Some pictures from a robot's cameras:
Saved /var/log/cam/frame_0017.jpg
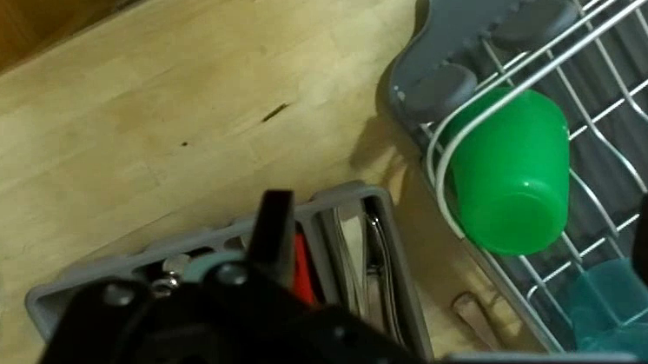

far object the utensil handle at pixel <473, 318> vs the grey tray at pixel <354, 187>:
The utensil handle
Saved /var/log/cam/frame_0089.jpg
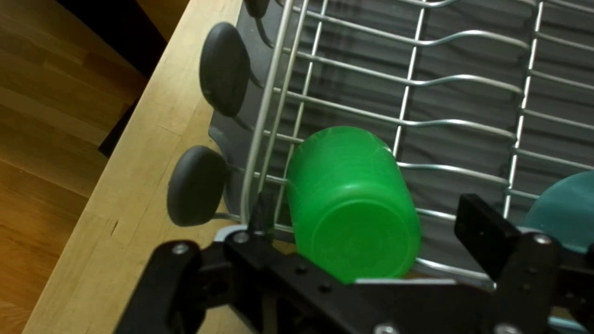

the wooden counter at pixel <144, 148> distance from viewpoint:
27.9cm
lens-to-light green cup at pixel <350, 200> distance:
14.5cm
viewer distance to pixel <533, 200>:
24.7cm
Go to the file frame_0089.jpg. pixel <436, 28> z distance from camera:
25.5cm
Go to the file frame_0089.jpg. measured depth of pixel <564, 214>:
22.2cm
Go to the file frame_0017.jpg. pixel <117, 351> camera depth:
9.6cm
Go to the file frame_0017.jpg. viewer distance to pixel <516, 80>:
40.0cm
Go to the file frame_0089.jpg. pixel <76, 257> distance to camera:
27.0cm
